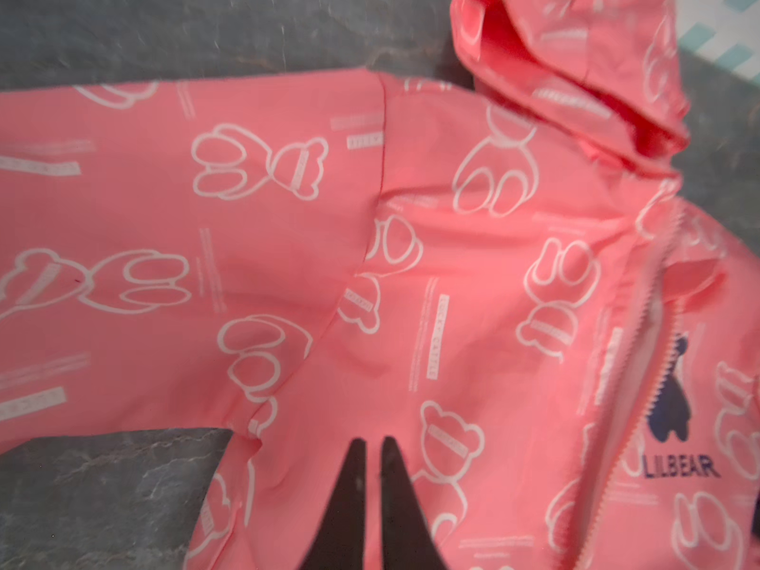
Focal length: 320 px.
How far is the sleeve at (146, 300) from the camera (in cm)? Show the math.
Actual size ≈ 15.7 cm
Edges: (135, 84), (154, 428)
Apparent size = sqrt((154 - 135)^2 + (428 - 84)^2) = 345 px
Distance from the camera = focal length * actual size / apparent size = 320 * 15.7 / 345 = 14.6 cm
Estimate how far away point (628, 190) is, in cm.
20.0
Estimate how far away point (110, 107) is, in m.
0.157
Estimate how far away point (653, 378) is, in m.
0.179
